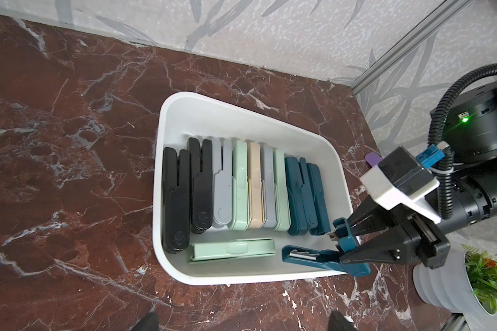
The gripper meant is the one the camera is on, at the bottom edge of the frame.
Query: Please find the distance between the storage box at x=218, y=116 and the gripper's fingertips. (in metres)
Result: The storage box at x=218, y=116 is 0.32 meters away.
